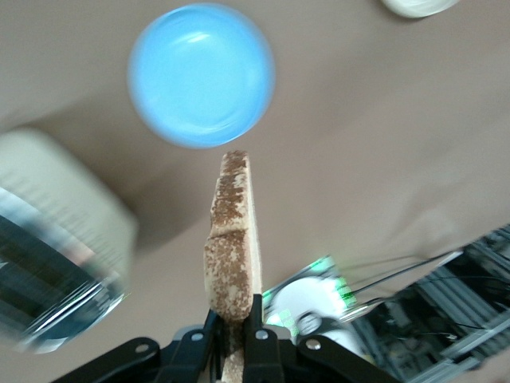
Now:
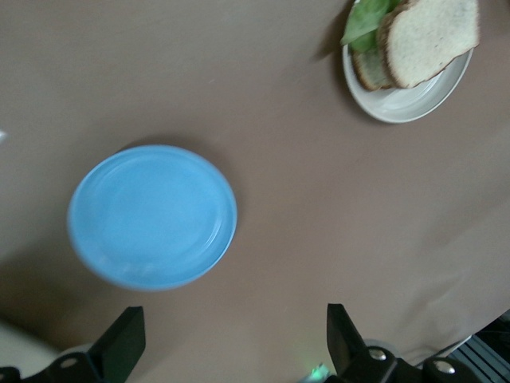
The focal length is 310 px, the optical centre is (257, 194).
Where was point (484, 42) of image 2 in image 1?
out of view
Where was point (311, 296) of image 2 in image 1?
[324, 183]
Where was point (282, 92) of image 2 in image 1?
out of view
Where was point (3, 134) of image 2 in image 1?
out of view
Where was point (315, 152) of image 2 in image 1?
[339, 39]
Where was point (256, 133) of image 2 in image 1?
[290, 13]
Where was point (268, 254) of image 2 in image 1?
[291, 134]
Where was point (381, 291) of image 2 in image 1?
[384, 189]
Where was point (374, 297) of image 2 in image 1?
[378, 194]
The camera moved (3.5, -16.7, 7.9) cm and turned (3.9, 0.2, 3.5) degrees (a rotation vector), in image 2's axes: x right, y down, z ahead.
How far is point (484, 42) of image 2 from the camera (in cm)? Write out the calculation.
Match in image 1: out of view, so can't triangulate
Depth by eye ≈ 45.5 cm
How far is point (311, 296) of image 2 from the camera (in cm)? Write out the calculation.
Match in image 1: (324, 183)
Lens distortion: small
Without the rotation = (324, 183) rotated by (-3.9, -0.2, -3.5) degrees = (323, 200)
Disparity in y = 200 - 296 = -96 px
Pixels from centre = 200 - 194 = 6 px
Depth = (focal length * move down - pixels from centre * move ahead) / disparity = (310 * (-16.7) - 6 * 7.9) / (-96) = (-5177 - 47.4) / (-96) = -5224.4 / (-96) = 54.4 cm
